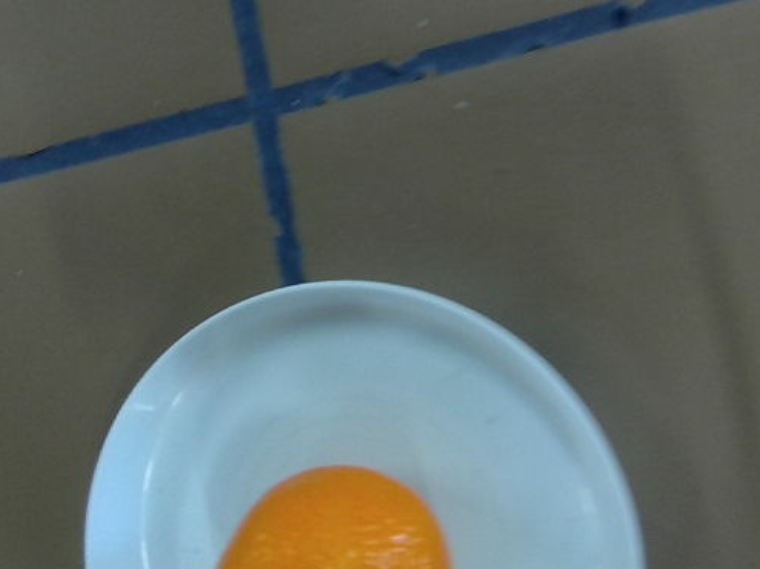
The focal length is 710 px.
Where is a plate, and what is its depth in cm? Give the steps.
Location: (356, 374)
Edges: (108, 434), (602, 434)
Span in pixels = 602 - 108 = 494 px
Real span ~ 16.9 cm
Distance from the camera = focal length * real span / span in pixels = 710 * 16.9 / 494 = 24.3 cm
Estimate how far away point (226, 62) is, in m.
0.26
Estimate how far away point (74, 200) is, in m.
0.28
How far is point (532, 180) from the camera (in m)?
0.24
